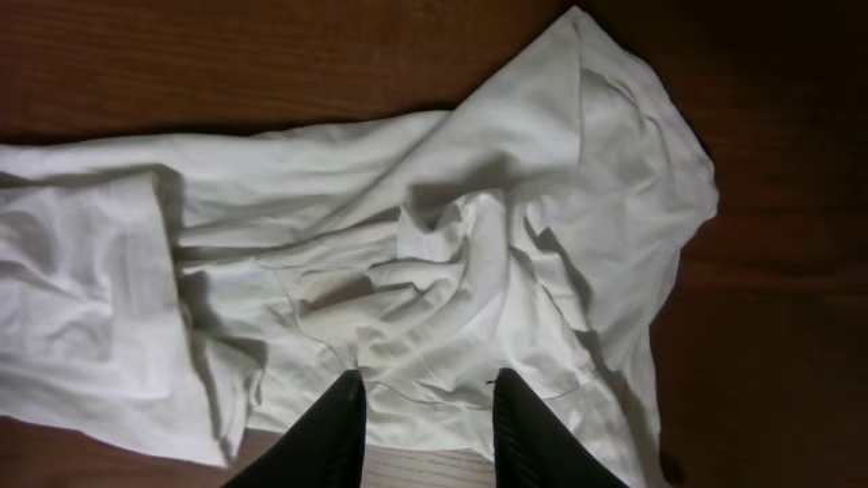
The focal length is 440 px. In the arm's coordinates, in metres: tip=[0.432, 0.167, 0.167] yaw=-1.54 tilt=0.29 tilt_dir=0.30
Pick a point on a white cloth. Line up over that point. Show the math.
White cloth: pixel (426, 248)
Going straight down, the gripper lands at: (452, 262)
Error right in the picture ≈ -0.016 m
Error up in the picture ≈ 0.007 m
Picture right, in the arm's axes = (cos(yaw), sin(yaw)) = (cos(-1.54), sin(-1.54)) = (0.031, -1.000)
Picture up, in the arm's axes = (-sin(yaw), cos(yaw)) = (1.000, 0.031)
Move = error right * picture right + error up * picture up = -0.016 * (0.031, -1.000) + 0.007 * (1.000, 0.031) = (0.007, 0.016) m
New position = tip + move = (0.432, 0.167) + (0.007, 0.016) = (0.439, 0.183) m
Distance to move = sqrt(0.007^2 + 0.016^2) = 0.017 m
Lined up to begin with (within 0.02 m)? 0.017 < 0.02, so yes
